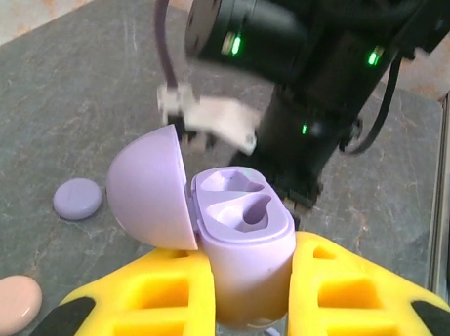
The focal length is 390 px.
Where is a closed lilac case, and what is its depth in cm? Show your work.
Location: (77, 200)
Opposite edges: (53, 199), (102, 199)
Size in pixels = 102 - 53 = 49 px
Physical size ≈ 5.0 cm
Distance = focal length · physical size / size in pixels = 390 · 5.0 / 49 = 39.8 cm
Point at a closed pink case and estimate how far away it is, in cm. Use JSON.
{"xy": [10, 305], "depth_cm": 32.5}
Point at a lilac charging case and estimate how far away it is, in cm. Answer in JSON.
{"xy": [242, 246], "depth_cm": 7.3}
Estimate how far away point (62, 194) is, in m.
0.412
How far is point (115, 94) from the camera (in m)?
0.576
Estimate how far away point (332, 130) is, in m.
0.247
